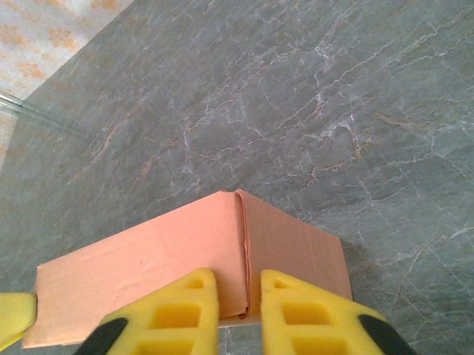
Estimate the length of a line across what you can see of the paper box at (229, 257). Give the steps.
Real size ≈ 17.5 cm
Edges: (36, 280), (340, 245)
Size in pixels = √((340 - 36)² + (280 - 245)²) = 306 px
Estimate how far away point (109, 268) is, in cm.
12.8
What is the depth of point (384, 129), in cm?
17.7
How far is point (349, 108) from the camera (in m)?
0.20
